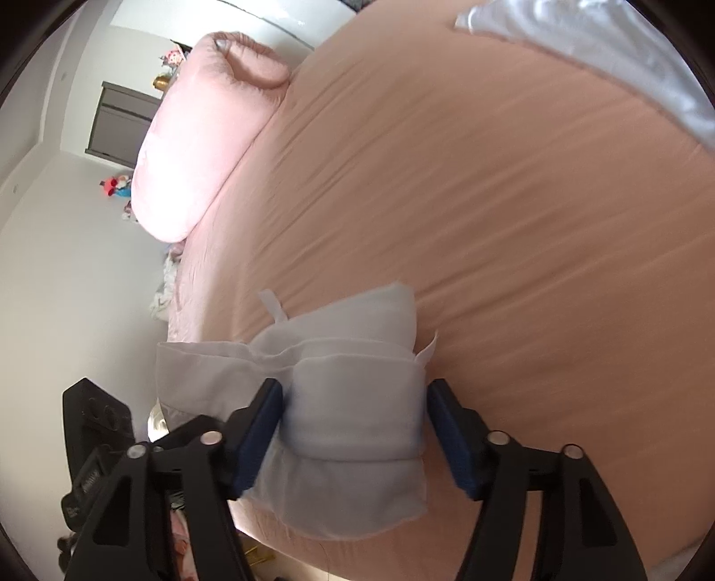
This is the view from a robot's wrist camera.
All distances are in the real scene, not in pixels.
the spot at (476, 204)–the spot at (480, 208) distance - 0.4 cm.
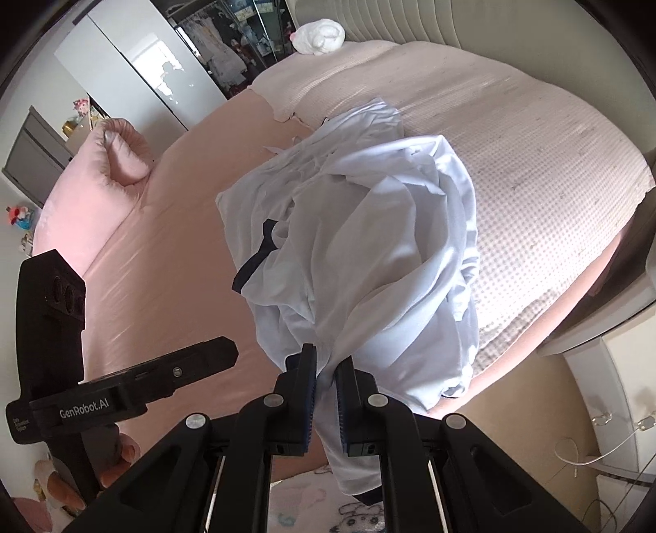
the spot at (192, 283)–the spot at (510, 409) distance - 81.1 cm.
